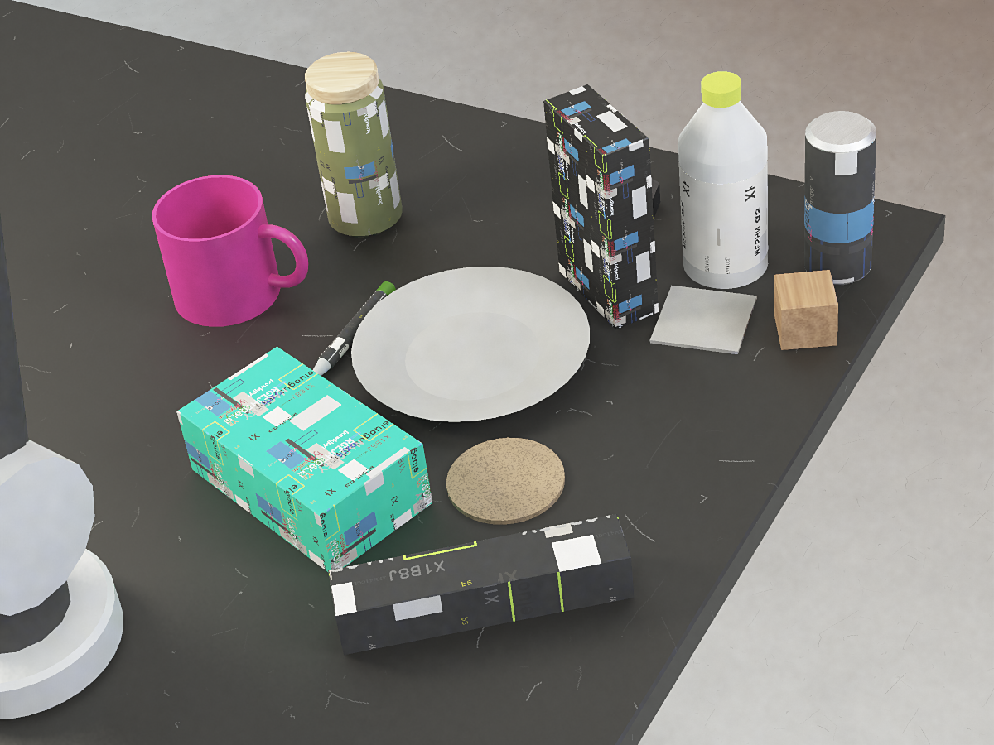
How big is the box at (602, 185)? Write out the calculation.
Actual size ≈ 18.6 cm
Opposite edges: (593, 89), (616, 328)
Size in pixels = √((616 − 593)² + (328 − 89)²) = 240 px
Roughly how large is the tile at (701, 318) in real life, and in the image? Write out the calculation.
Actual size ≈ 6.9 cm
Opposite edges: (660, 313), (747, 325)
Size in pixels = √((747 − 660)² + (325 − 313)²) = 88 px
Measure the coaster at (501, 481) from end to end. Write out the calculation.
Actual size ≈ 8.5 cm
Opposite edges: (446, 481), (564, 481)
Size in pixels = 564 − 446 = 118 px
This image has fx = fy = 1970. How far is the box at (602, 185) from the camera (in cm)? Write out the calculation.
Depth = focal length × actual size / size in pixels = 1970 × 18.6 / 240 = 152.7 cm
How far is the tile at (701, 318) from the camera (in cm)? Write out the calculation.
Depth = focal length × actual size / size in pixels = 1970 × 6.9 / 88 = 154.5 cm
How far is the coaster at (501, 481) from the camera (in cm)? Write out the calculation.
Depth = focal length × actual size / size in pixels = 1970 × 8.5 / 118 = 141.9 cm
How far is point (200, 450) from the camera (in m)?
1.426
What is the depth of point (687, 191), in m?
1.519
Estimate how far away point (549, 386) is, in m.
1.469
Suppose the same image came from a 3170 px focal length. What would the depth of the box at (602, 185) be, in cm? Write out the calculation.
Depth = focal length × actual size / size in pixels = 3170 × 18.6 / 240 = 245.7 cm
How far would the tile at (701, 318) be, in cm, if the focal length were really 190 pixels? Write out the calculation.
Depth = focal length × actual size / size in pixels = 190 × 6.9 / 88 = 14.9 cm
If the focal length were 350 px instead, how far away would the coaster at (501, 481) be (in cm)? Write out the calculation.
Depth = focal length × actual size / size in pixels = 350 × 8.5 / 118 = 25.2 cm
